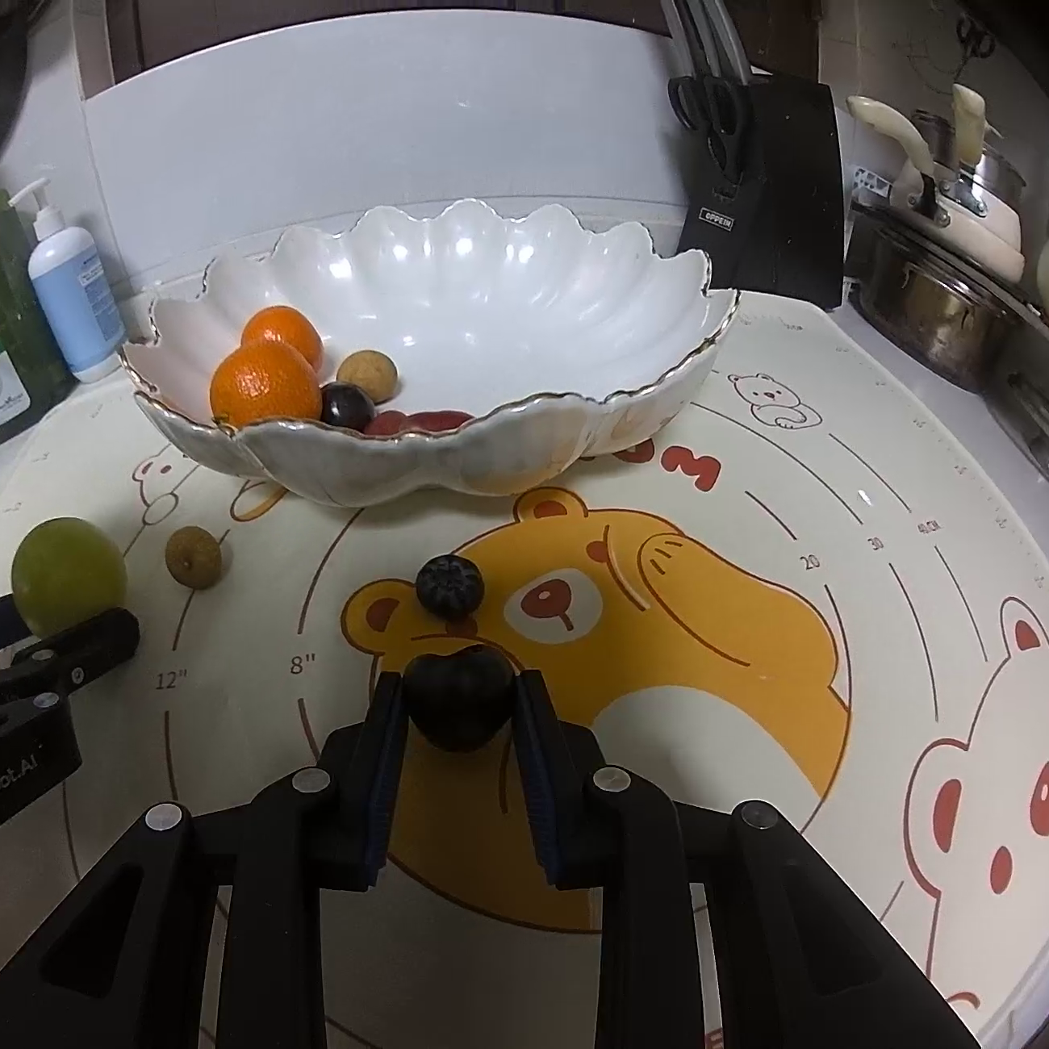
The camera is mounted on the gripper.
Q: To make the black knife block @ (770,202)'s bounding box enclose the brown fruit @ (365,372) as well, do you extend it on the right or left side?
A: left
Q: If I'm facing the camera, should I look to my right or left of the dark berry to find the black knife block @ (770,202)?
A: left
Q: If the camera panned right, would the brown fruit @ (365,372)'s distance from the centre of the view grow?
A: yes
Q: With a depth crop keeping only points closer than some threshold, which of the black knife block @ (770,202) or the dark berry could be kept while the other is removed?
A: the dark berry
